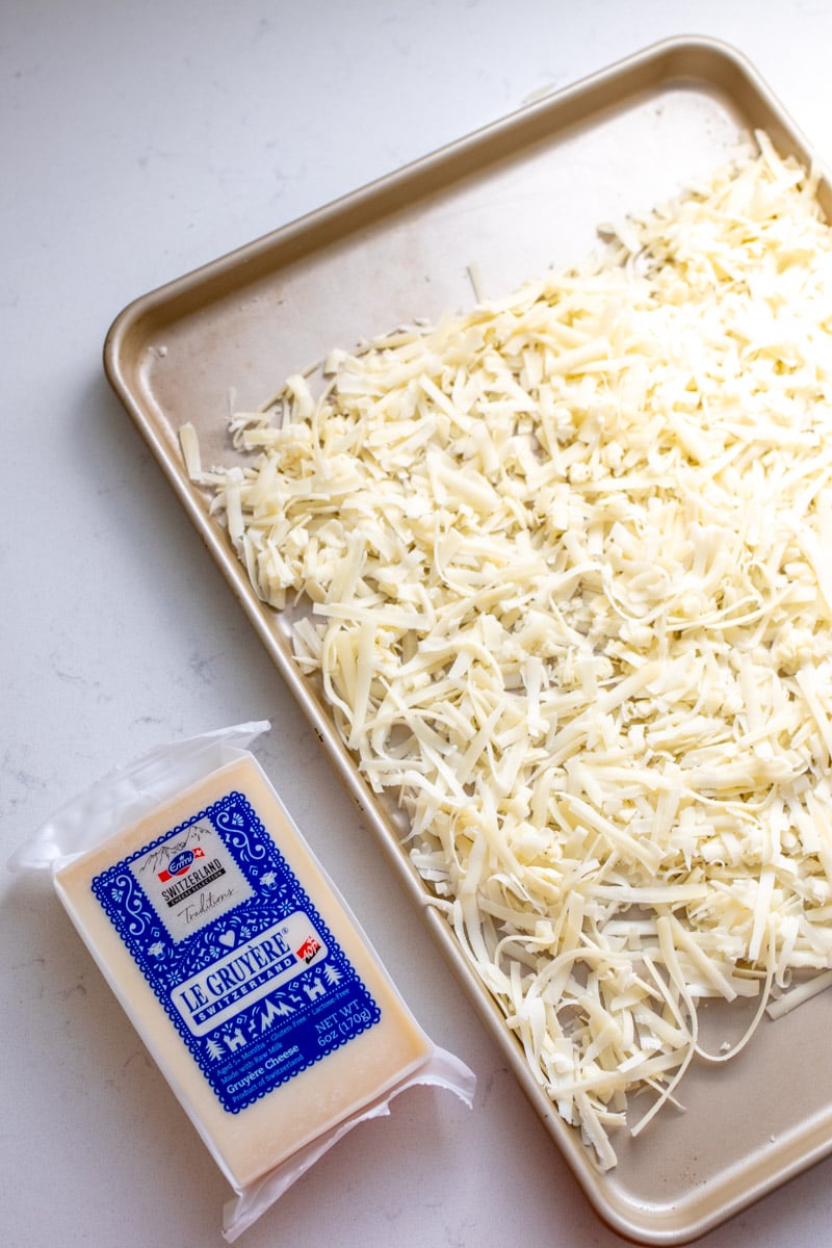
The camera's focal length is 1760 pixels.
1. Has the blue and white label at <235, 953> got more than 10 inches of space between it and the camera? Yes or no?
Yes
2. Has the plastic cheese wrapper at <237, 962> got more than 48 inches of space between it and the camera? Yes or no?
No
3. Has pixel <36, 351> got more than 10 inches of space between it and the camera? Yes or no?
Yes
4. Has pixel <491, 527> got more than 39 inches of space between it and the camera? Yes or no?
No
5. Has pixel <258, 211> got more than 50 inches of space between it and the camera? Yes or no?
No
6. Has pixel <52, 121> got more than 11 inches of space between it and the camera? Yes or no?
Yes
